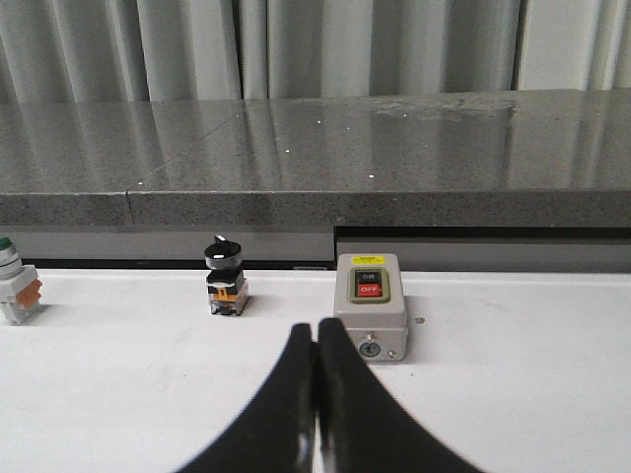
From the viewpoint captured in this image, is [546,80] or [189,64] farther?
[189,64]

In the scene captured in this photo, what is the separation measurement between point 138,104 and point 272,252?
0.68 m

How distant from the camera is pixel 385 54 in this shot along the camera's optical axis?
106.0cm

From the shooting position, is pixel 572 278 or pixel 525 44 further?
pixel 525 44

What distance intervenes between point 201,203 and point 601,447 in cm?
39.9

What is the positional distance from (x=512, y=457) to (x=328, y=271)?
10.61 inches

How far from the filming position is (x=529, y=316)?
44.3cm

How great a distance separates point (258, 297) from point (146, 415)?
6.60 inches

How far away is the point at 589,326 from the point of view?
0.43 m

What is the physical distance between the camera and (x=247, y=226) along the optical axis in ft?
1.72

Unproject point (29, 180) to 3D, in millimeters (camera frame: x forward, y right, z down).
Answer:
(572, -331, -52)

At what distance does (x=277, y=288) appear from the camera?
0.51 m

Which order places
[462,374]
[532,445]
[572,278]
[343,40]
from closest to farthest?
[532,445] < [462,374] < [572,278] < [343,40]

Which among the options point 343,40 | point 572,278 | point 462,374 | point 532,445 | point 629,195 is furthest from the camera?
point 343,40

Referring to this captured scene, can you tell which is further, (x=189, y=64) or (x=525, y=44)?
(x=189, y=64)

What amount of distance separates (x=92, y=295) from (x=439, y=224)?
14.48 inches

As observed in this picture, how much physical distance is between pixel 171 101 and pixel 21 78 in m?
0.37

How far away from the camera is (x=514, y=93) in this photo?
980 mm

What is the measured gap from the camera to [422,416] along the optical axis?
34.2 centimetres

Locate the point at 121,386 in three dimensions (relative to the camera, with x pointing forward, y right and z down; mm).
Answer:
(383, -149, 127)

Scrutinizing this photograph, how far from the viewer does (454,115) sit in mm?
808

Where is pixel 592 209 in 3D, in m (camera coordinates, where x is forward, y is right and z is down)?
(0.466, 0.266, -0.015)

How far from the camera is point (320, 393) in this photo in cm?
8.8
